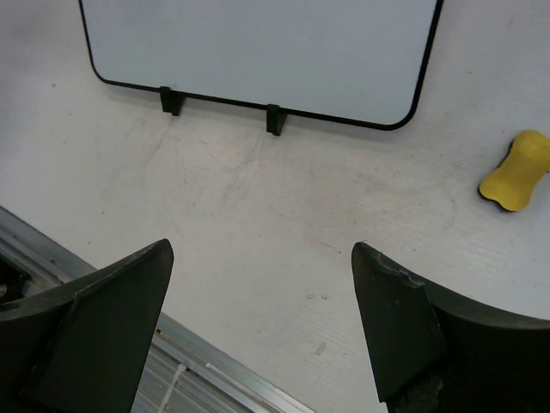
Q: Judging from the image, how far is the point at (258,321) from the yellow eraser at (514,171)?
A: 28.7 cm.
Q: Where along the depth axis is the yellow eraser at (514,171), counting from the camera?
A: 29.5 cm.
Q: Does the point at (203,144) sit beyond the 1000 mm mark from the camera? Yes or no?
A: No.
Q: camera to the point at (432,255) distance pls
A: 32.3 cm.
